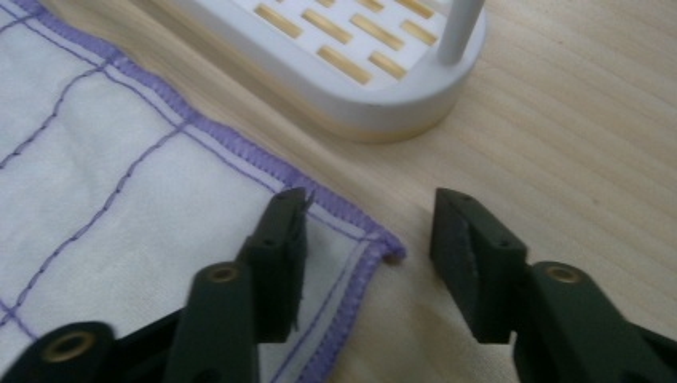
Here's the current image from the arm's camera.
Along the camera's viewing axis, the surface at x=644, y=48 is thirteen centimetres out.
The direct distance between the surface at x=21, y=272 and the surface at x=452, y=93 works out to fifteen centimetres.
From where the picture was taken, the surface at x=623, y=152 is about twelve centimetres away.
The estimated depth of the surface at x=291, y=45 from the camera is eleven centimetres.
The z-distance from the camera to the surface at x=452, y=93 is eleven centimetres.
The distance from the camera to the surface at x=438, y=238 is nine centimetres.
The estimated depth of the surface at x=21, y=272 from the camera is eleven centimetres.
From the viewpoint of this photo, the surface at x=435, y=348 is ten centimetres away.
